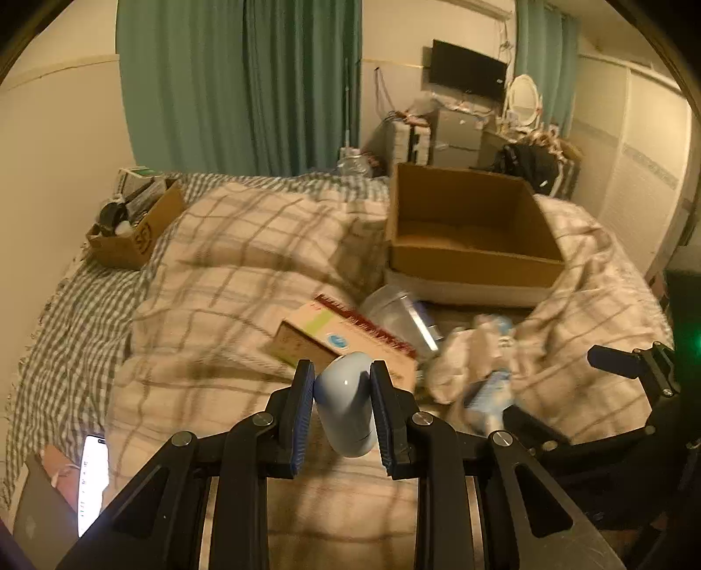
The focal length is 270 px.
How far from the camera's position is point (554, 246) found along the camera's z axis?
251mm

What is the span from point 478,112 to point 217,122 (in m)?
2.12

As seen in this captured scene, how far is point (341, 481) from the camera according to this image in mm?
129

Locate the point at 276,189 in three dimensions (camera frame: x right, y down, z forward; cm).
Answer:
(-13.2, -22.8, 51.3)

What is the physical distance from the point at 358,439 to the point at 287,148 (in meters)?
2.47

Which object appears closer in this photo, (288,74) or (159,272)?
(159,272)

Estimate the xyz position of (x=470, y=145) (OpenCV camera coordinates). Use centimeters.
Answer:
(101.5, -121.1, 168.4)

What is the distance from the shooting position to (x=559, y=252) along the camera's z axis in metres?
0.24

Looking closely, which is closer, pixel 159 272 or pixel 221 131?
pixel 159 272

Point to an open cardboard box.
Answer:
(469, 219)

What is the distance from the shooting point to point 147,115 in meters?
0.64

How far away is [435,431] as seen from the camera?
71 millimetres

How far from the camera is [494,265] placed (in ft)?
0.82

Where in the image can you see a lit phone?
[91, 482]

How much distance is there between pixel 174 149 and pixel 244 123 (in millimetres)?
1117

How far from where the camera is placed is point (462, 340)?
0.739 feet

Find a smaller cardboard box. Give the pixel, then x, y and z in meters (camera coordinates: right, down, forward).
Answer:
(131, 227), at (-0.393, -0.135, 0.380)

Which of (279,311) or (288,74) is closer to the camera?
(279,311)

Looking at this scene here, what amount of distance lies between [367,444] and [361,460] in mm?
40

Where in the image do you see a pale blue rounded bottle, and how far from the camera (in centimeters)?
(346, 404), 11.0 centimeters

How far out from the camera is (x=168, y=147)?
843 mm
